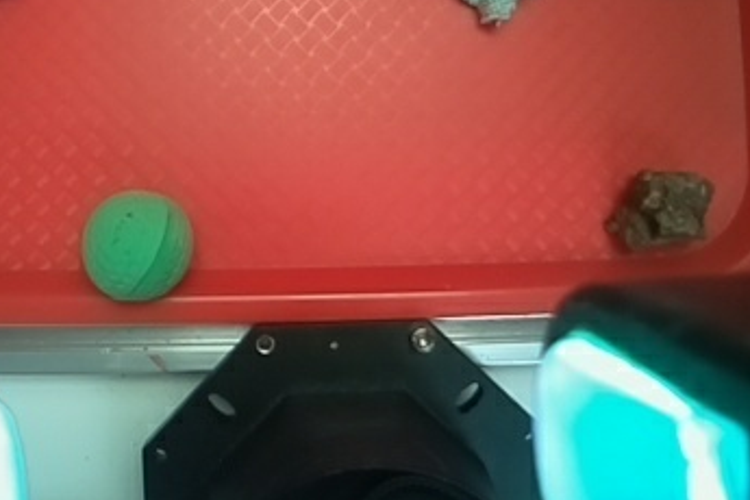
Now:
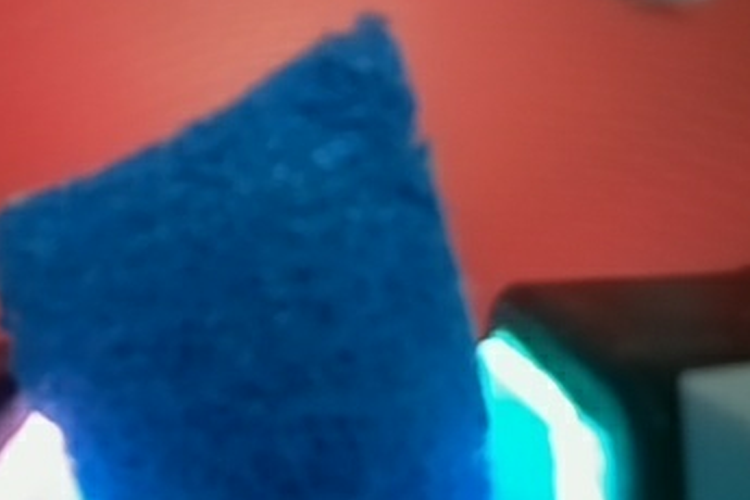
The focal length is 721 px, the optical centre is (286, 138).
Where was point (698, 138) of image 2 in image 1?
[473, 137]
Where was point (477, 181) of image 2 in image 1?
[290, 100]
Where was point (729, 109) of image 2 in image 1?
[507, 126]
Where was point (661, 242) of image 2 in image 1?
[411, 201]
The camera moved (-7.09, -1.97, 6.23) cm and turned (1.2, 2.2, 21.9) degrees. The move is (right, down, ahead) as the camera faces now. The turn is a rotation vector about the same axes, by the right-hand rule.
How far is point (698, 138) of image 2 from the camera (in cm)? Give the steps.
In image 1: (473, 137)
Lens distortion: too large to triangulate
Depth ≈ 21.9 cm
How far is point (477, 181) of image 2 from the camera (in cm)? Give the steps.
In image 1: (290, 100)
Lens distortion: small
Corrected for the turn = (290, 100) rotated by (-1.2, -2.2, -21.9) degrees = (251, 121)
Shift in x = 251 − 477 = -226 px
Pixels from centre = 251 − 286 = -35 px
Depth = (focal length × move right − pixels from centre × move ahead) ÷ shift = (721 × (-7.09) − (-35) × 6.23) ÷ (-226) = (-5111.89 − (-218.05)) ÷ (-226) = -4893.84 ÷ (-226) = 21.7 cm
